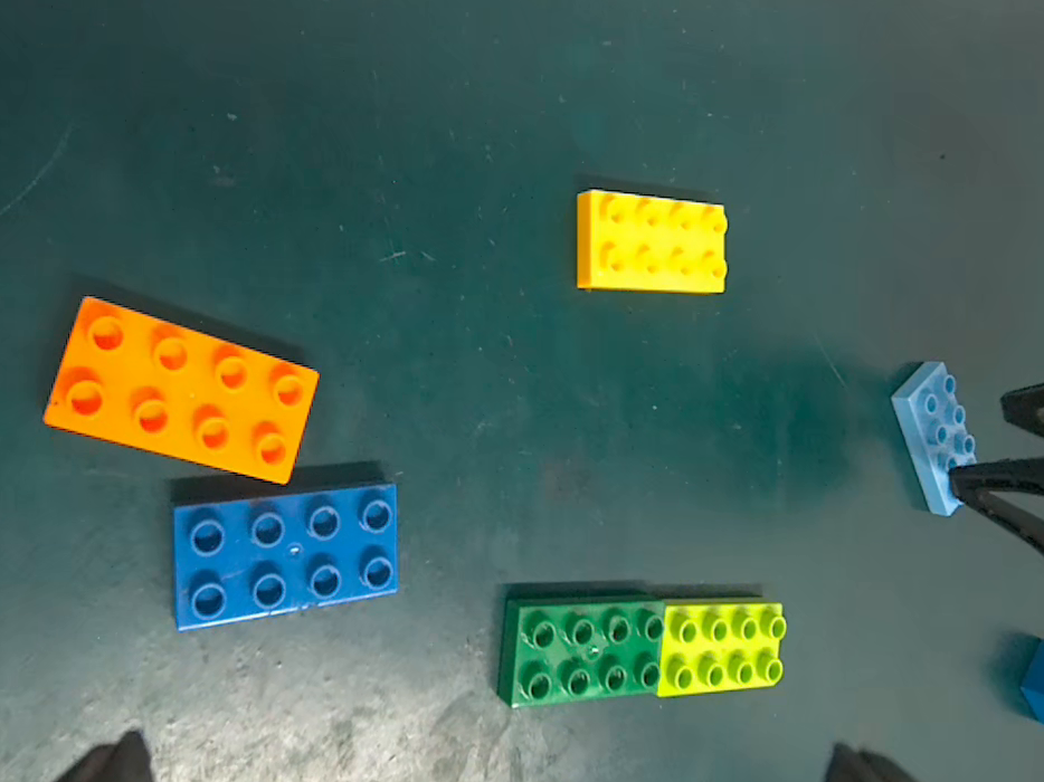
| width across the dark green rectangular plastic brick located at (579,650) | 3.3cm |
| which nearer the dark green rectangular plastic brick located at (579,650) vs the orange brick located at (161,389) | The orange brick |
